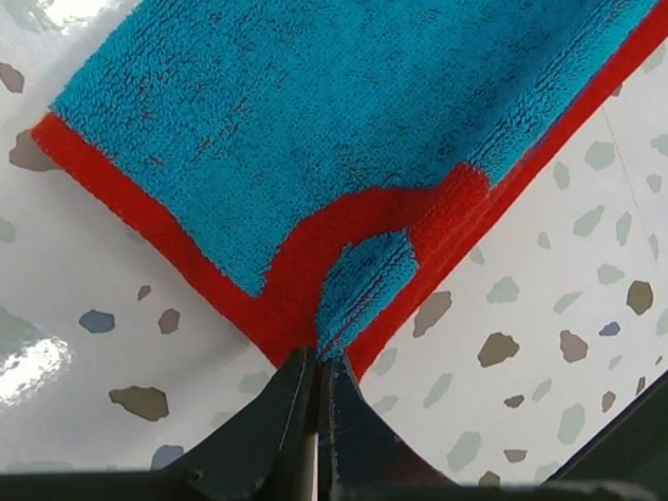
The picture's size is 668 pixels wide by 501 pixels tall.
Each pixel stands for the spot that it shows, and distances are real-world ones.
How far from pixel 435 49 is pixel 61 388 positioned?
0.512 feet

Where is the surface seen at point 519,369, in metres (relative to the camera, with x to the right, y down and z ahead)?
(0.079, 0.051, 0.234)

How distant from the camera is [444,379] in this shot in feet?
0.724

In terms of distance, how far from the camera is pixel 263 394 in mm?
108

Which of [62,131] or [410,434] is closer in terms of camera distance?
[62,131]

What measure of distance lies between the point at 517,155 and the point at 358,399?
0.080m

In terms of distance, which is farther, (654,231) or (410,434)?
(654,231)

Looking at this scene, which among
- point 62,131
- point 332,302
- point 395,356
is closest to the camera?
point 62,131

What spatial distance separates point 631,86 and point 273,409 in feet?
0.649

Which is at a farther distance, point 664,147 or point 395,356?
point 664,147

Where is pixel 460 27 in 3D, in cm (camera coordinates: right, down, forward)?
(4.0, -7.0, 17.7)

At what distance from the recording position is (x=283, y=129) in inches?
6.68

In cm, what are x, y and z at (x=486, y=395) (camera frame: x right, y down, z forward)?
(6.4, 6.1, 23.1)

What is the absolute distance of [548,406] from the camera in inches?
9.66

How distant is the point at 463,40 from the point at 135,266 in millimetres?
124

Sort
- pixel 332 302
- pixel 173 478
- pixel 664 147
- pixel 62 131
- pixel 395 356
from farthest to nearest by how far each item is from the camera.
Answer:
1. pixel 664 147
2. pixel 395 356
3. pixel 332 302
4. pixel 62 131
5. pixel 173 478

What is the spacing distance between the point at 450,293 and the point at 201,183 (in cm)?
10.1

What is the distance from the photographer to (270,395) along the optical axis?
0.348 ft

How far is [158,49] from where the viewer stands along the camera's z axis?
0.506 ft

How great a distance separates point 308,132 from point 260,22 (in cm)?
3.4

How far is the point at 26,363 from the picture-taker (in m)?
0.165

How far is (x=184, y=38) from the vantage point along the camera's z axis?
0.155 metres

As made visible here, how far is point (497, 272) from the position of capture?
0.217 m
